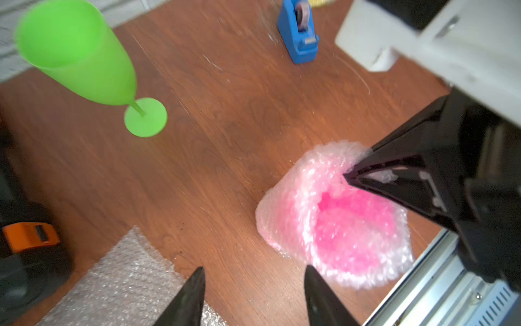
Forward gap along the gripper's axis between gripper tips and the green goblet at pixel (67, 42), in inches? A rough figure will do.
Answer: roughly 8 inches
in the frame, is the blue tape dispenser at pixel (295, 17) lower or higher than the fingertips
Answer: higher
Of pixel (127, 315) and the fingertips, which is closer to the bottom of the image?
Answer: pixel (127, 315)
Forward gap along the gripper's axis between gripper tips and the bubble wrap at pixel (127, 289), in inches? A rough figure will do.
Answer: roughly 4 inches
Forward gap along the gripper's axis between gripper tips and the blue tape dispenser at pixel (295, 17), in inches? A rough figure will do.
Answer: roughly 16 inches
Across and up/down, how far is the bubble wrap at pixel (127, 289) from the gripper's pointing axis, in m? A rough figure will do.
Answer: 0.20 meters to the left; 0.19 meters down
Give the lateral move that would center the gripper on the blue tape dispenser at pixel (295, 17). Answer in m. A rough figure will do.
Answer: 0.08 meters to the right
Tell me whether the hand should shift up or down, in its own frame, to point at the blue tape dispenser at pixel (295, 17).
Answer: up
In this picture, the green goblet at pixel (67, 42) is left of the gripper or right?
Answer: left
